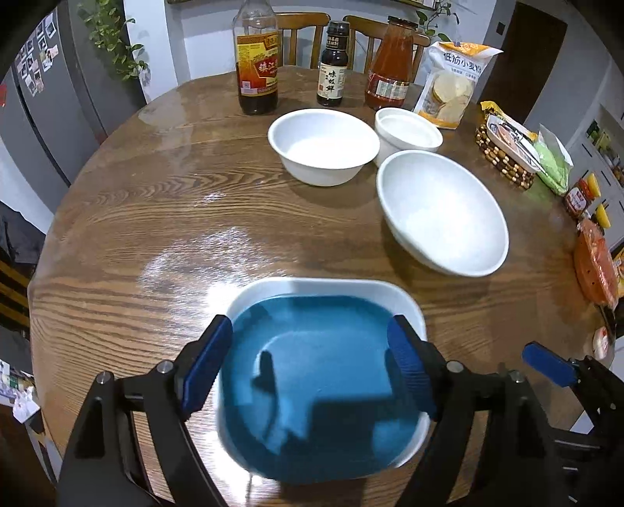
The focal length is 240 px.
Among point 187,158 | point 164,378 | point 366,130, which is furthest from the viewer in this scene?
point 187,158

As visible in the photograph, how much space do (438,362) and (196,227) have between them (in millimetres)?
229

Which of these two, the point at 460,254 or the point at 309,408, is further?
the point at 460,254

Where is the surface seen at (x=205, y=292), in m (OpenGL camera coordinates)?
(-0.092, -0.032, -0.189)

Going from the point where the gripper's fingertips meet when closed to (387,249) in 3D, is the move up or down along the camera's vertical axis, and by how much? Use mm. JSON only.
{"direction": "up", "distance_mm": 40}

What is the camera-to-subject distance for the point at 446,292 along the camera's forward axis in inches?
8.09

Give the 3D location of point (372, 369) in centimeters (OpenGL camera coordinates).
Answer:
(4.2, -8.2, -15.3)

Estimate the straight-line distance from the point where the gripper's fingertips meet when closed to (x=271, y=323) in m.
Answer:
0.044

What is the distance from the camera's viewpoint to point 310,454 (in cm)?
12.2

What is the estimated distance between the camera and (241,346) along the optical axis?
152 mm

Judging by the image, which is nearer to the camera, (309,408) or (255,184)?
(309,408)

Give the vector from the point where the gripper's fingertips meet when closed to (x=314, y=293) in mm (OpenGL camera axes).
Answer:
(1, 7, -39)

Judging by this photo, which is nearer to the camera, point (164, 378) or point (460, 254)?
point (164, 378)

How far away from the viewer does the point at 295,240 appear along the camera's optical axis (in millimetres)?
220

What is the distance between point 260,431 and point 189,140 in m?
0.362

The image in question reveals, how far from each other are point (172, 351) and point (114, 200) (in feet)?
0.736

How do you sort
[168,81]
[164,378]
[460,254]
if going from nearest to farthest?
1. [164,378]
2. [460,254]
3. [168,81]

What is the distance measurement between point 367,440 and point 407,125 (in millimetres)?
336

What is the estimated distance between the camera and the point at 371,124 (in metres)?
0.335

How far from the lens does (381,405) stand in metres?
0.141

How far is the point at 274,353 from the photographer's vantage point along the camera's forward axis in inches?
6.14

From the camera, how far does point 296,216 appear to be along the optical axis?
0.766 ft

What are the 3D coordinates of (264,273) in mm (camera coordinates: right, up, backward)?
(-42, -16, -202)

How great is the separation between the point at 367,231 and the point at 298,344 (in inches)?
5.09

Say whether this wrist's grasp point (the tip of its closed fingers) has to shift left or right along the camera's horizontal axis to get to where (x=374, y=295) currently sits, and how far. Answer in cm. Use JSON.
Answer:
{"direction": "right", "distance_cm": 4.7}

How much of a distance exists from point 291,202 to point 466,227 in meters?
0.191

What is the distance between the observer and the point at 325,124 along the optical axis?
262 millimetres
